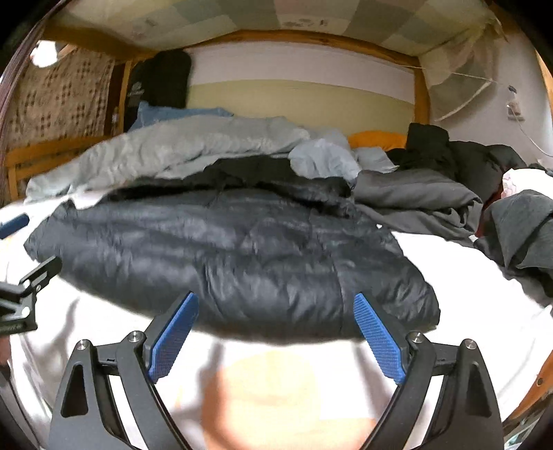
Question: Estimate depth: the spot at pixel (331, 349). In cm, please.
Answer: Approximately 14 cm.

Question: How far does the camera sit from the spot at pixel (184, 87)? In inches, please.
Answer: Approximately 40 in.

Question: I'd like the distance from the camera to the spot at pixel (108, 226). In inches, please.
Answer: 7 in from the camera.

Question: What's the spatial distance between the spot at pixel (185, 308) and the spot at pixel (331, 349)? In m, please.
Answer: About 0.11 m apart.

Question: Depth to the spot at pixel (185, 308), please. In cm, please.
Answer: 9 cm.

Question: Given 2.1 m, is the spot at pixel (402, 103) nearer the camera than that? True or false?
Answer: true

